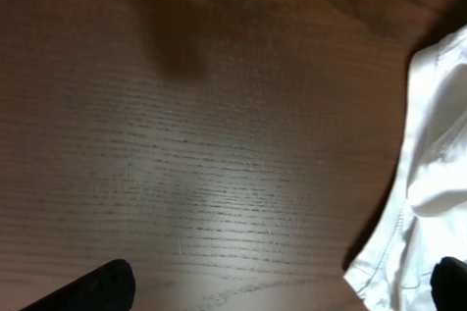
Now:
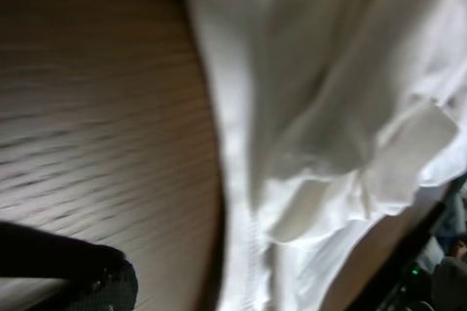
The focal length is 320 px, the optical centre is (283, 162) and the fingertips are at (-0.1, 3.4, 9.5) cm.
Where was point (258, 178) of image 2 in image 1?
[416, 165]
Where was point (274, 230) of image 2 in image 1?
[416, 207]
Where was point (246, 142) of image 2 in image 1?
[415, 146]
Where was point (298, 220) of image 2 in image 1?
[433, 209]
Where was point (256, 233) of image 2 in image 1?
[405, 206]
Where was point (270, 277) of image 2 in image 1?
[404, 249]
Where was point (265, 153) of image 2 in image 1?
[423, 155]
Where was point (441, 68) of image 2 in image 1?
out of view
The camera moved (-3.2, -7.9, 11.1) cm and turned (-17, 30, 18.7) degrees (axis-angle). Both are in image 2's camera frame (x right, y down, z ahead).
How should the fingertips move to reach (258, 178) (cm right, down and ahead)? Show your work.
Same point in image 1: (416, 165)
Lens distortion: small
Corrected for the turn = (416, 165) rotated by (17, -30, -18.7) degrees = (223, 54)
Parallax in y = 54 - 178 = -124 px
Pixels from centre = 54 - 162 = -108 px
Depth = (focal length * move down - pixels from centre * move ahead) / parallax = (320 * (-7.9) - (-108) * 11.1) / (-124) = (-2528 - (-1198.8)) / (-124) = -1329.2 / (-124) = 10.7 cm
Right of the camera = (x - centre x) * depth / focal length = (258 - 283) * 10.7 / 320 = -0.8 cm
Down from the camera = (y - centre y) * depth / focal length = (178 - 162) * 10.7 / 320 = 0.5 cm
From the fingertips = (right, down, depth) - fingertips = (-0.8, 0.5, 10.7) - (-0.1, 3.4, 9.5) = (-0.7, -2.9, 1.2) cm
Is that point where the fingertips would close? no
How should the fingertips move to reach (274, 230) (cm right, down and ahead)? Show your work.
Same point in image 1: (416, 207)
Lens distortion: small
Corrected for the turn = (416, 207) rotated by (17, -30, -18.7) degrees = (235, 95)
Parallax in y = 95 - 230 = -135 px
Pixels from centre = 95 - 162 = -67 px
Depth = (focal length * move down - pixels from centre * move ahead) / parallax = (320 * (-7.9) - (-67) * 11.1) / (-135) = (-2528 - (-743.7)) / (-135) = -1784.3 / (-135) = 13.2 cm
Right of the camera = (x - centre x) * depth / focal length = (274 - 283) * 13.2 / 320 = -0.4 cm
Down from the camera = (y - centre y) * depth / focal length = (230 - 162) * 13.2 / 320 = 2.8 cm
From the fingertips = (right, down, depth) - fingertips = (-0.4, 2.8, 13.2) - (-0.1, 3.4, 9.5) = (-0.3, -0.6, 3.7) cm
Is that point where the fingertips would close? no
